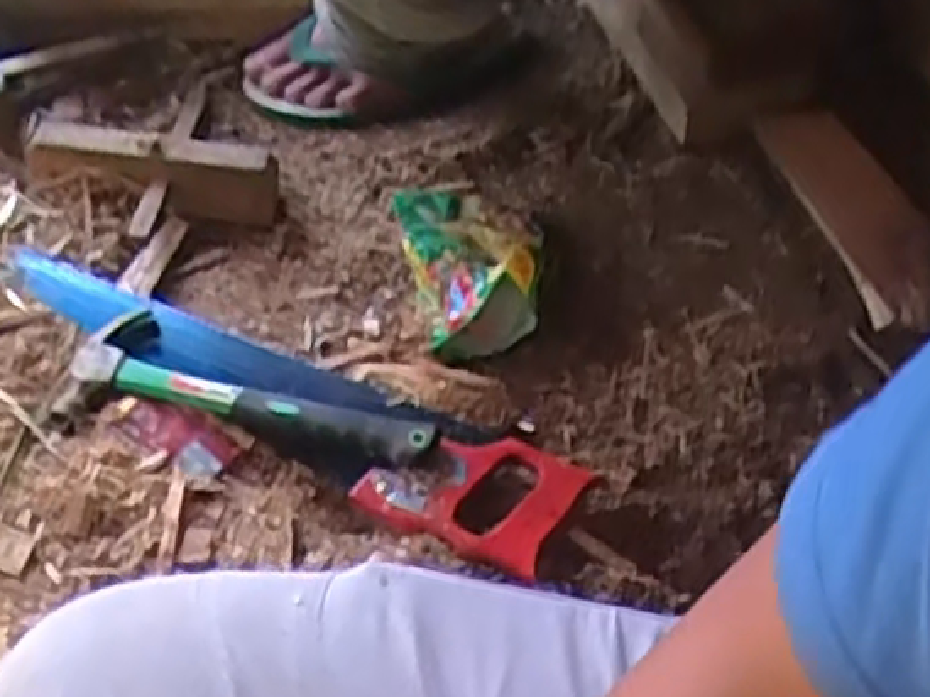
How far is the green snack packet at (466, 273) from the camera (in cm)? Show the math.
Edge pixels: (454, 185), (454, 363)
Actual size ≈ 13.9 cm
Apparent size = 363 - 185 = 178 px
Focal length ≈ 1160 px
Depth = focal length × actual size / apparent size = 1160 × 13.9 / 178 = 90.6 cm
